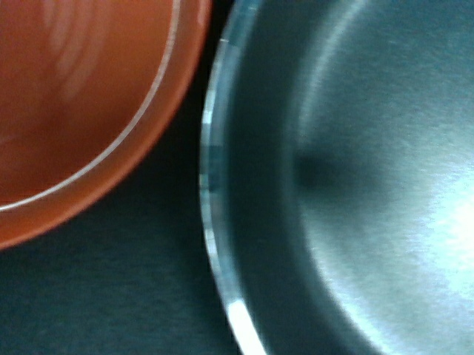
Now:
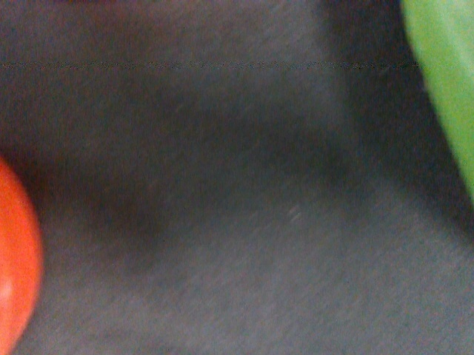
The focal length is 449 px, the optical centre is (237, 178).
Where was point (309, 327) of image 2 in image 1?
out of view
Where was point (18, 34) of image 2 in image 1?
out of view
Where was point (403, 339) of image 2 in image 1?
out of view
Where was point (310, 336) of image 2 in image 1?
out of view
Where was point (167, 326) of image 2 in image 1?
out of view
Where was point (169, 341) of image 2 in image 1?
out of view
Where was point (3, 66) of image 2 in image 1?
out of view
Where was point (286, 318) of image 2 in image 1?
out of view
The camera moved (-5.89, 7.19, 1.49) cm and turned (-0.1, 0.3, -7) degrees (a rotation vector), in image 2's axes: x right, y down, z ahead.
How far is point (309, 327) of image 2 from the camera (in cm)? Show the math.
In image 1: out of view, so can't triangulate
Depth by eye ≈ 15.1 cm
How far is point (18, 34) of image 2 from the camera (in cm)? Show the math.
In image 1: out of view, so can't triangulate
Depth by eye ≈ 15.1 cm
